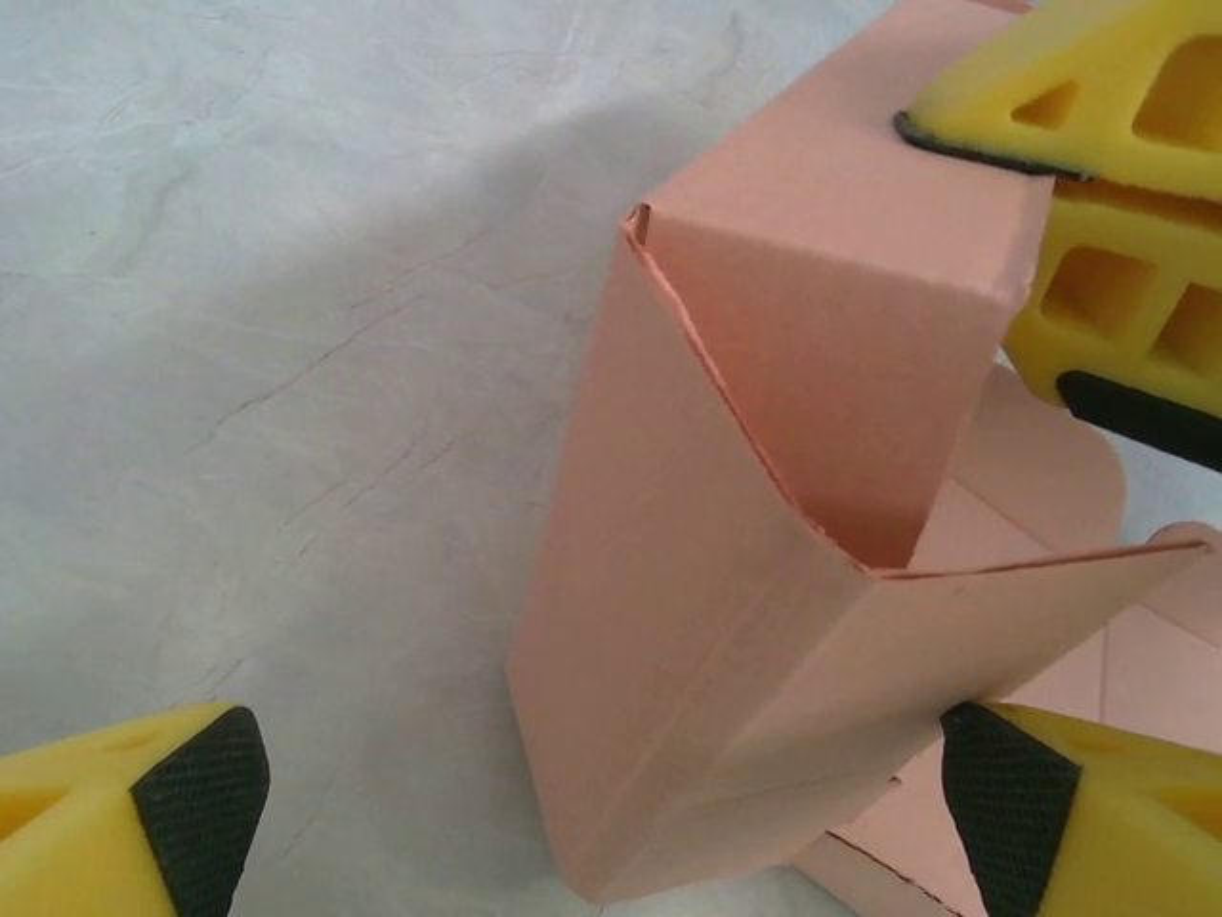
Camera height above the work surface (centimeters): 15.1
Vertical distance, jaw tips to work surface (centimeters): 6.1
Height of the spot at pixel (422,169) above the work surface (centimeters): 0.0
